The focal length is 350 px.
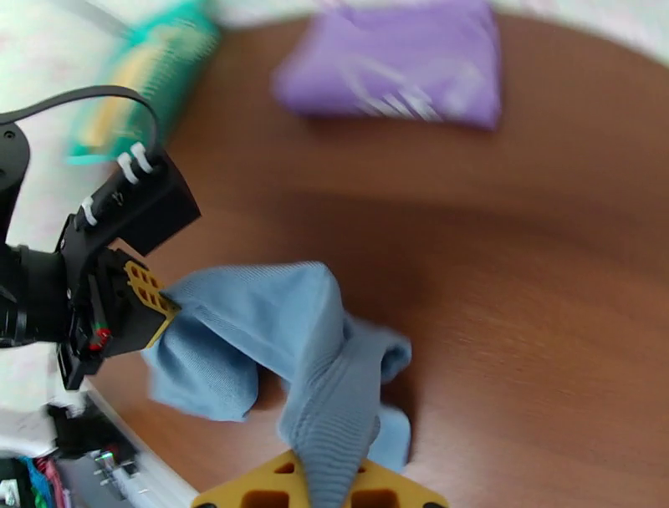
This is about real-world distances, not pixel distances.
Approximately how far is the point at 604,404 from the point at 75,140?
0.904 m

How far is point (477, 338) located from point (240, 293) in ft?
0.619

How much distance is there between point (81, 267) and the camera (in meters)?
0.152

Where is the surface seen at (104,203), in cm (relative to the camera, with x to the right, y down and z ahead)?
(-11.1, -3.7, 14.6)

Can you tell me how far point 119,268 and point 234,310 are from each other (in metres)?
0.085

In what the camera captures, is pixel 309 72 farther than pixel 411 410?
Yes

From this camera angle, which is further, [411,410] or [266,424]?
[266,424]

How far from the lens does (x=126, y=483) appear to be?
1.407 ft

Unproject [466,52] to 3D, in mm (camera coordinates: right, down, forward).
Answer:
(135, -218, 264)

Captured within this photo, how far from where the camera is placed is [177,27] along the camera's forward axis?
0.471 metres

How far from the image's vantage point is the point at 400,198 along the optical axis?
313 millimetres

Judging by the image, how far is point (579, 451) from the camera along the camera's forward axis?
0.676ft

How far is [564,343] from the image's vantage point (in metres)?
0.232

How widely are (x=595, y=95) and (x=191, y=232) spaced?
19.88 inches

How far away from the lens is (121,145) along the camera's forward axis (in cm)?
43.3

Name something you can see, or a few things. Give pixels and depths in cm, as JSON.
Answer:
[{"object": "teal basket", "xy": [142, 74], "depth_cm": 47.2}, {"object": "folded lilac-purple shirt", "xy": [400, 58], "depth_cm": 28.8}]

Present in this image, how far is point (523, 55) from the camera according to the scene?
27.2 centimetres

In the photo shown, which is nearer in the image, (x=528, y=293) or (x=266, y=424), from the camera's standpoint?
(x=528, y=293)
